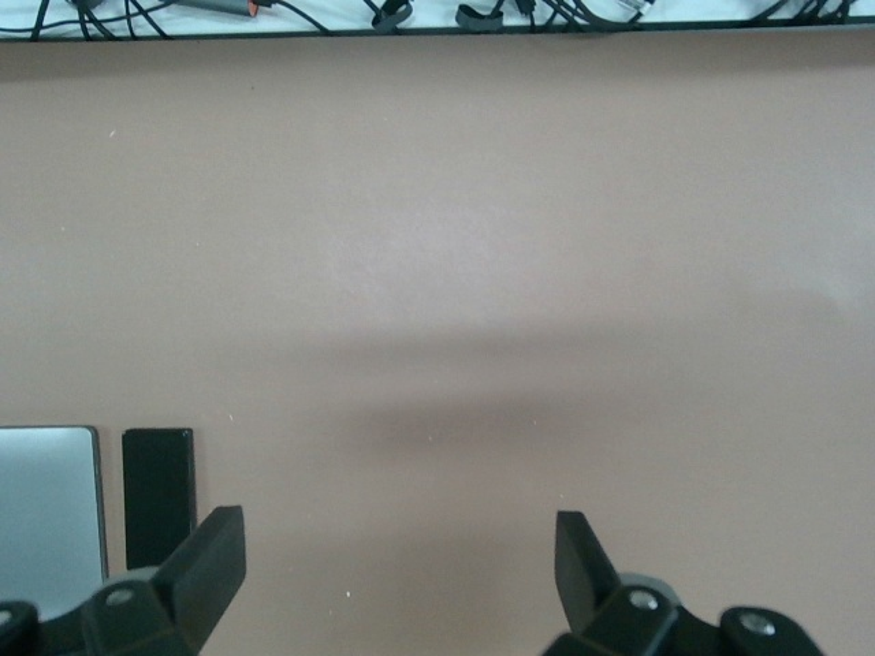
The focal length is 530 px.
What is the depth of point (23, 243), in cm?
54.4
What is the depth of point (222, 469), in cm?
56.7
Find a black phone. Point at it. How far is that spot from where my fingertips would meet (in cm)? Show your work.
Where the fingertips would meet: at (406, 522), depth ~ 16.4 cm
Black phone: at (159, 494), depth ~ 55.9 cm
Forward = object depth - fingertip depth = 55.9 - 16.4 = 39.5 cm
Right of the fingertips ~ -28.9 cm
Down from the fingertips ~ 11.5 cm
Straight-line distance = sqrt(forward**2 + right**2 + down**2) = sqrt(39.5**2 + (-28.9)**2 + 11.5**2) = 50.3 cm
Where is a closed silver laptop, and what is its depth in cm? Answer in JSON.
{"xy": [48, 499], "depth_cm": 55.8}
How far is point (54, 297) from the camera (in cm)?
54.9
